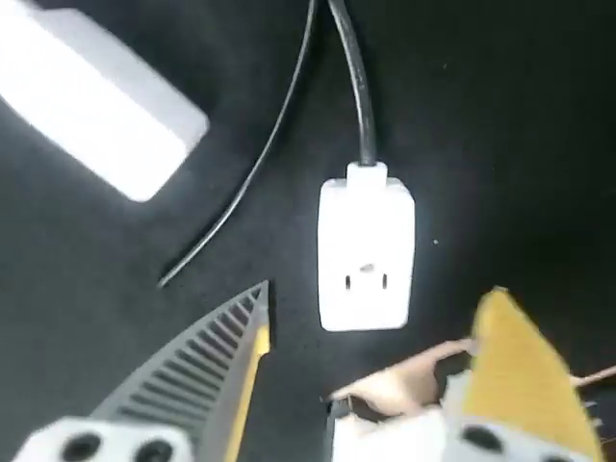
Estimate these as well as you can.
Query: How far into the scene is point (x=331, y=381), counting from the camera? Round it.
Result: 19 cm
Query: Identify whichever of point (x=550, y=374) and point (x=289, y=219) lies farther from the camera.
Result: Point (x=289, y=219)
Query: Which of these two is further from the camera: point (x=423, y=292), point (x=582, y=379)?
Result: Point (x=582, y=379)
Query: the camera and point (x=396, y=389) less than 30 cm apart? Return a boolean.
Result: True
Query: Estimate how far from the lens point (x=537, y=30) is. Round it.
Result: 13 cm
